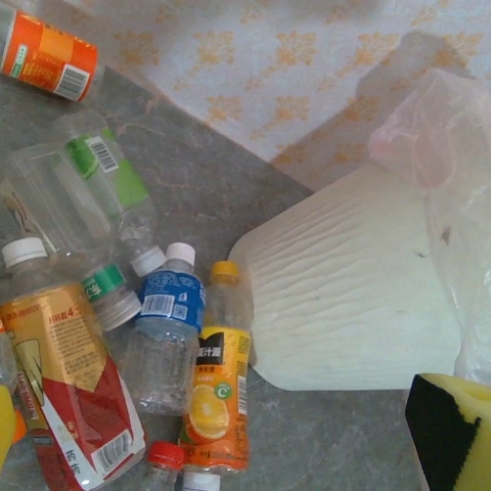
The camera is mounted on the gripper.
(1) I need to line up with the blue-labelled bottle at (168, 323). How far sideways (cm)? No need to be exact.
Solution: 4 centimetres left or so.
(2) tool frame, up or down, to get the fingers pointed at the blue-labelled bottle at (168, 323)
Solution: Go down.
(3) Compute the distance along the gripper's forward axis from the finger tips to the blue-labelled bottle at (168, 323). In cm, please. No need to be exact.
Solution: The blue-labelled bottle at (168, 323) is 22 centimetres ahead.
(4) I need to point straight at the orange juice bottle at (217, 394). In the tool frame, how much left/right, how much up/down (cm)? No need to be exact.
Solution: Move 1 centimetre right and 21 centimetres down.
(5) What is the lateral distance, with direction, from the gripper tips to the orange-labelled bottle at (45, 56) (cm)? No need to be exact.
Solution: I'd say 15 centimetres left.
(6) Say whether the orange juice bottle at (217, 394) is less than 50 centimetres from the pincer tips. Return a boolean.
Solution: True
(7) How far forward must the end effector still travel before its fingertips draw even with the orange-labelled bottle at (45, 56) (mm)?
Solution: About 330 millimetres along the axis.
